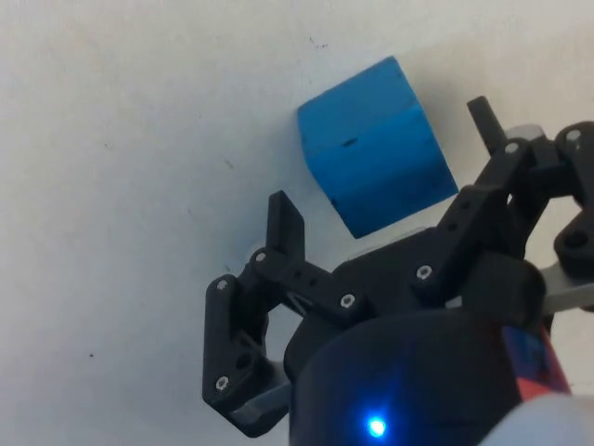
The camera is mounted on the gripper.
Query: Order pixel (19,381) and the large blue block by distance to the camera: which is closest?
Result: large blue block
